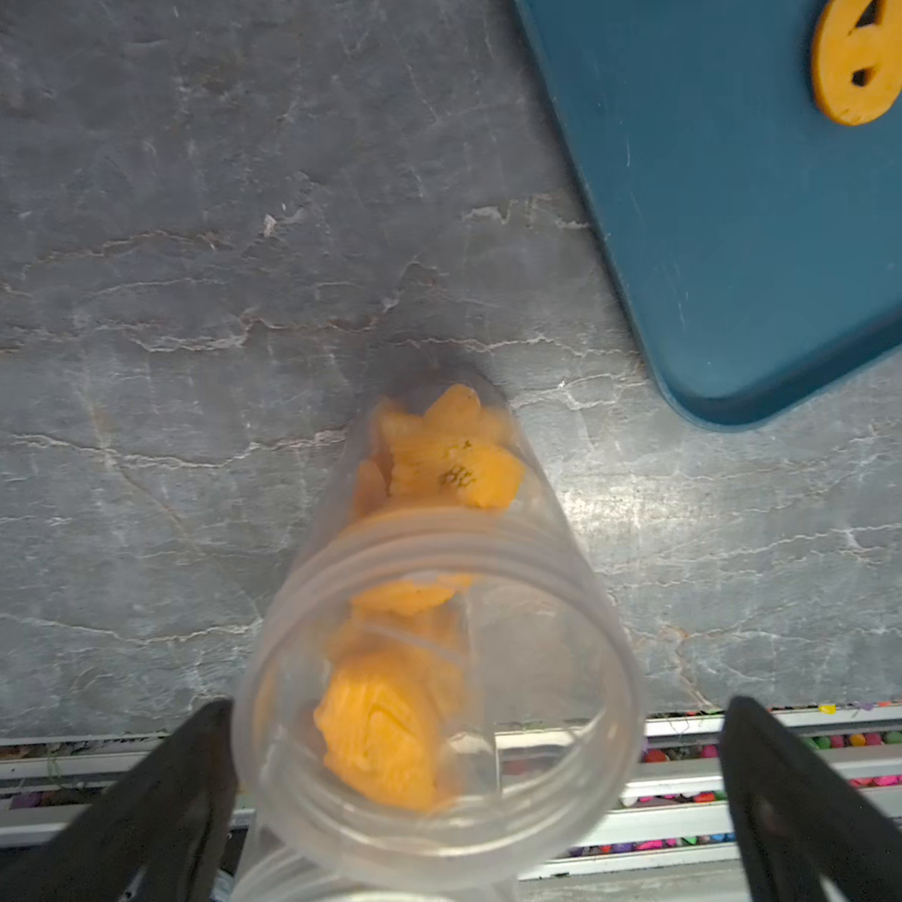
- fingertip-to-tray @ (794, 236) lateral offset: Right by 114 millimeters.
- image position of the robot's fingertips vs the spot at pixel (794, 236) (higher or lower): Lower.
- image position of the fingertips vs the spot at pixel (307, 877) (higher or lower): Higher.
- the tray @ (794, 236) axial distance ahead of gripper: 125 millimeters.
